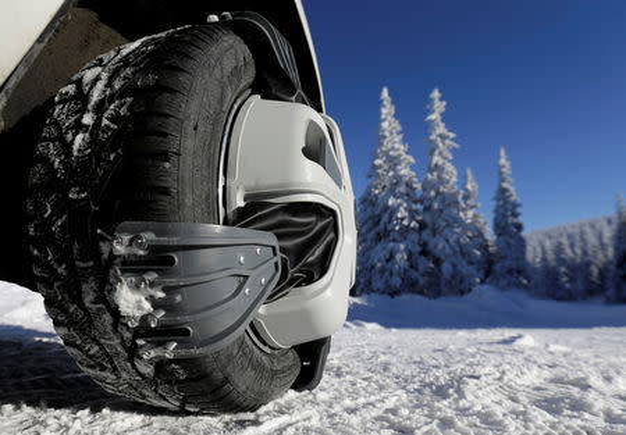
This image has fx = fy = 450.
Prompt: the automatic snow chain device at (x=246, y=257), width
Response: ~22.3 inches

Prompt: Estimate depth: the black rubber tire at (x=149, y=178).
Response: ~28.9 inches

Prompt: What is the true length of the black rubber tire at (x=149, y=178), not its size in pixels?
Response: ~23.8 inches

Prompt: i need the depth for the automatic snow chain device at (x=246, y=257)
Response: ~29.7 inches

